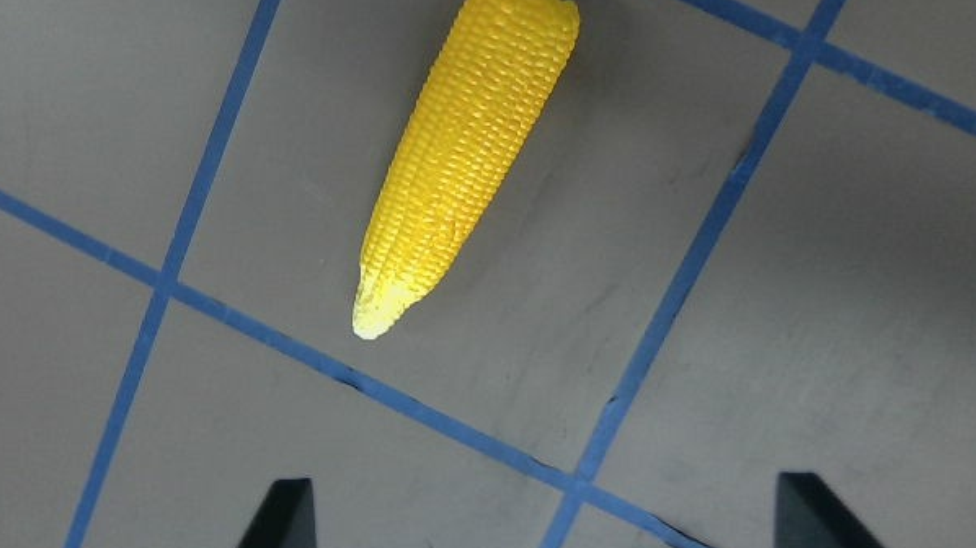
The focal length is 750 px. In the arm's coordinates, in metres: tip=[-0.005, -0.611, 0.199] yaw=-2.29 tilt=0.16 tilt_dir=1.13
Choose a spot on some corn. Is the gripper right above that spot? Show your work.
Corn: pixel (498, 66)
Where the gripper would land: (573, 276)
Error right in the picture ≈ -0.031 m
Error up in the picture ≈ 0.098 m
Picture right, in the arm's axes = (cos(yaw), sin(yaw)) = (cos(-2.29), sin(-2.29)) = (-0.659, -0.752)
Picture up, in the arm's axes = (-sin(yaw), cos(yaw)) = (0.752, -0.659)
Move = error right · picture right + error up · picture up = -0.031 · (-0.659, -0.752) + 0.098 · (0.752, -0.659) = (0.094, -0.041) m
New position = tip + move = (-0.005, -0.611) + (0.094, -0.041) = (0.089, -0.652) m
Length of the move = √(0.094² + (-0.041)²) = 0.103 m
Lined up (within 0.02 m)? 0.103 ≥ 0.02, so no
